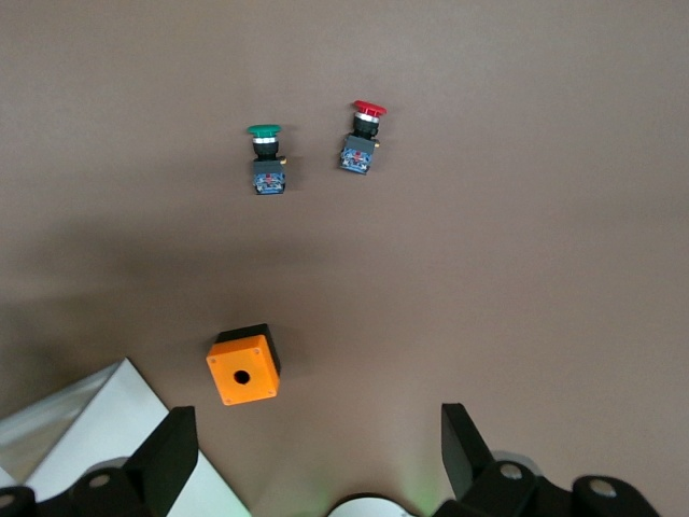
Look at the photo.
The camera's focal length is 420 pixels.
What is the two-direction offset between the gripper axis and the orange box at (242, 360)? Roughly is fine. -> 0.12 m left and 0.11 m down
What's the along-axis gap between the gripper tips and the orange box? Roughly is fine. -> 0.36 m
